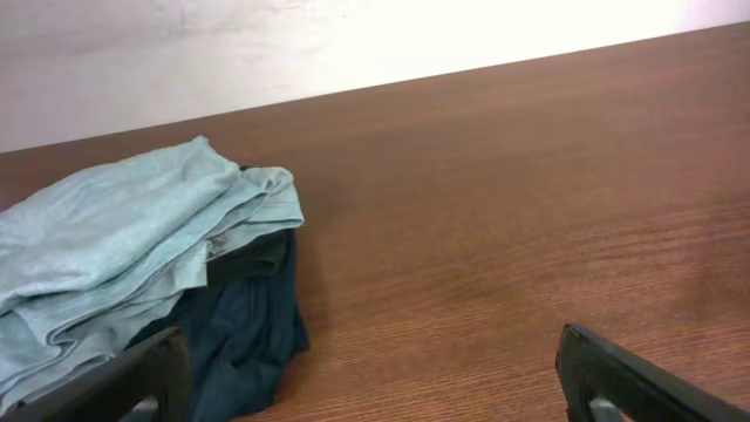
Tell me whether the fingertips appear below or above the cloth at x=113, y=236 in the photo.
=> below
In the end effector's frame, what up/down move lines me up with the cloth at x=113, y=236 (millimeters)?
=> 40 mm down
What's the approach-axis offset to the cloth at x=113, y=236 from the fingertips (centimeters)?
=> 12.4 cm
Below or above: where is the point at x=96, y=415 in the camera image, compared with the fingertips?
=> below
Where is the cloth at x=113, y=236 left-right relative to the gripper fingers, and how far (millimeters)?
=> 156 mm to the left
